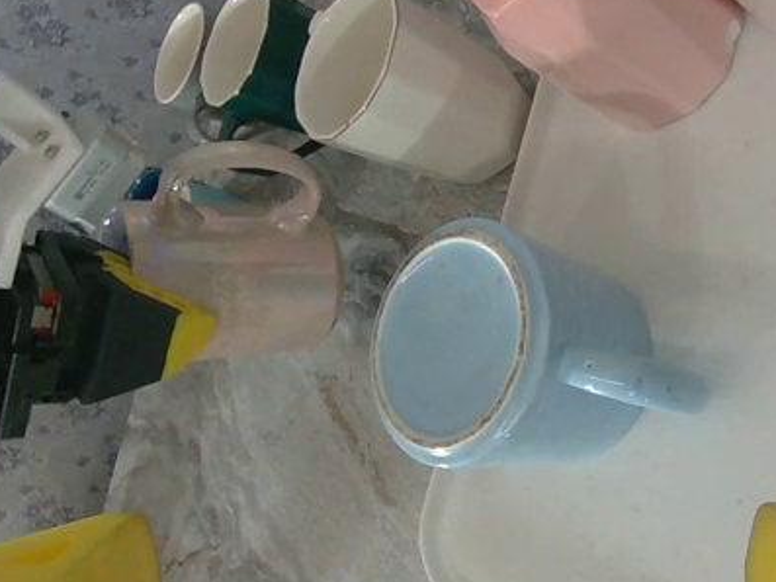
**For a vector drawn from the cream mug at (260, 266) to the handle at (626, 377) in image coordinates, does its horizontal component point left or right?**
right

**If a tracker's offset is estimated x minus true x (rightward positive), and it put the estimate on the handle when the truth was the cream mug, is the offset negative or positive?**
positive

**A gripper starting at the camera moves straight at a fixed speed. Which of the cream mug or the handle takes less time to reach?**
the handle

**Zoomed in at the bottom of this image and scrolling up, which of the handle or the cream mug comes into view first?**
the handle

